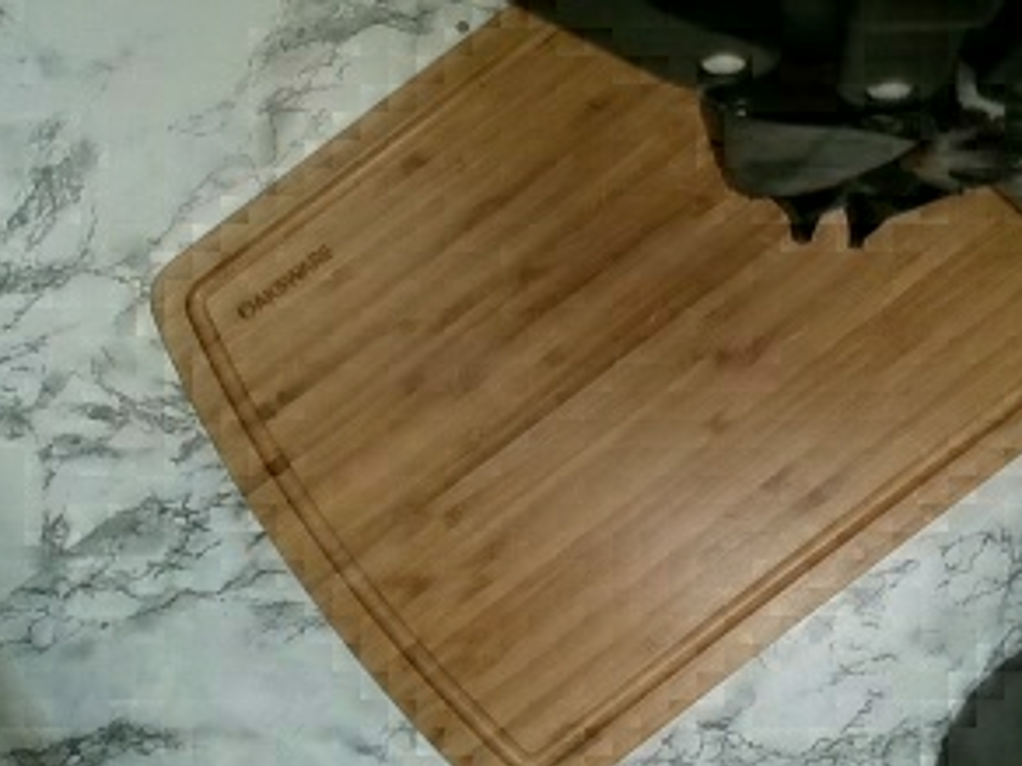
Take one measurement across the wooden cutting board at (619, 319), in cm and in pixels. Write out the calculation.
Physical size ≈ 29.5 cm
Edge pixels: (429, 70), (828, 592)
Size in pixels = sqrt((828 - 429)^2 + (592 - 70)^2) = 657 px
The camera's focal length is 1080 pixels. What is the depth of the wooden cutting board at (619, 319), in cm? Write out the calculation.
Depth = focal length * physical size / size in pixels = 1080 * 29.5 / 657 = 48.5 cm
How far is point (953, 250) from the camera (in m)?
0.467
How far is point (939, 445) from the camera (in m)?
0.460
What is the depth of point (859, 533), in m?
0.457
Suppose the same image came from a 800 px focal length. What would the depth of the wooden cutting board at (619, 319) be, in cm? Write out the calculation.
Depth = focal length * physical size / size in pixels = 800 * 29.5 / 657 = 35.9 cm
